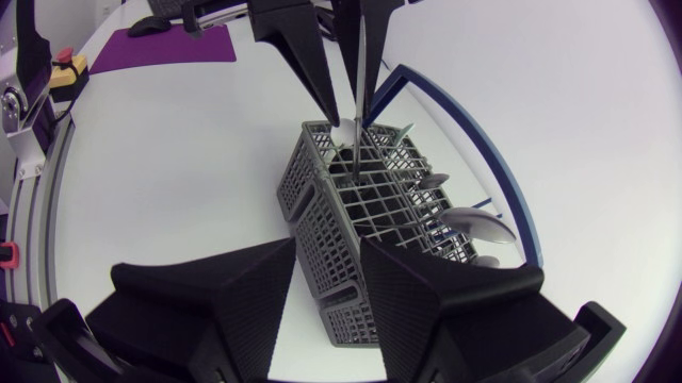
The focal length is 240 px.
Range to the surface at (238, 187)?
From where the picture was taken, the surface at (238, 187) is about 29.2cm away.
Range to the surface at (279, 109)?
From where the picture was taken, the surface at (279, 109) is about 41.7cm away.
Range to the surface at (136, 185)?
From where the picture was taken, the surface at (136, 185) is about 22.6cm away.
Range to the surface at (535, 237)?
From where the picture was taken, the surface at (535, 237) is about 11.6cm away.
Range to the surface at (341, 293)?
From where the picture was taken, the surface at (341, 293) is about 20.1cm away.
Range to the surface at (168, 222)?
From where the picture was taken, the surface at (168, 222) is about 22.4cm away.
